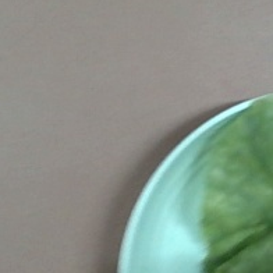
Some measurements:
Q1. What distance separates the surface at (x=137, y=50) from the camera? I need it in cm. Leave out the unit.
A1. 29.1

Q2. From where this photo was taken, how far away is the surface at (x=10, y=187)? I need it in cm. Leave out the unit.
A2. 28.7

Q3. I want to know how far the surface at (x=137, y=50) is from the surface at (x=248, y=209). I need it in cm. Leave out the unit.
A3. 10.2

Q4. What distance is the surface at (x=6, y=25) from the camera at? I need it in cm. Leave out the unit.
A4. 28.6

